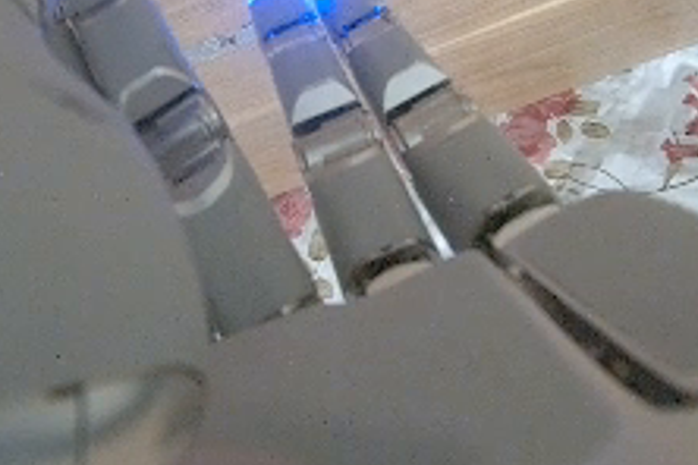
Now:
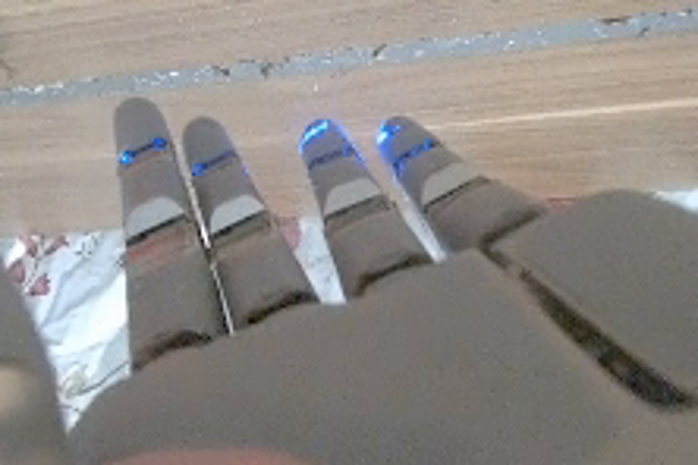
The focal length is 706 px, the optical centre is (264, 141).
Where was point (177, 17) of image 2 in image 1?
out of view
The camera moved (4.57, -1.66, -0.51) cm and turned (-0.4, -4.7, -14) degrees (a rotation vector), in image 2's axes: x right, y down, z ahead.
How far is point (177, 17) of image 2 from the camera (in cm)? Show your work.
Same point in image 1: out of view, so can't triangulate
Depth ~ 32.6 cm
